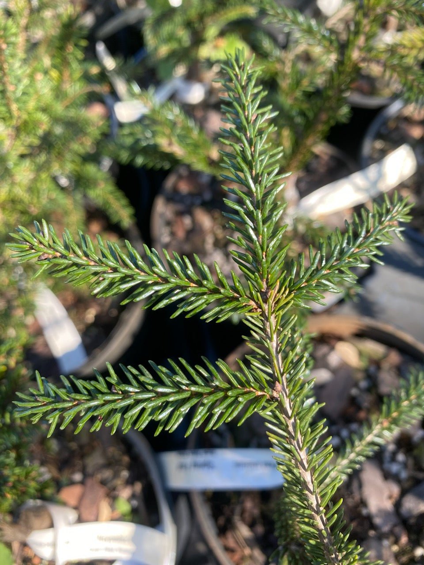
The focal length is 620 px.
Question: Let me know the depth of the white plastic plant tag @ [220, 470].
Answer: ~0.311 meters.

Question: Check: the conifer branch @ [149, 399] nearer than 0.1 meters to camera?
Answer: No.

Question: Is point [183, 234] nearer the camera than the wood chip @ [379, 498] is?
Answer: No.

Question: Which one is farther, camera-wise: point [170, 282] or point [226, 441]?
Answer: Point [226, 441].

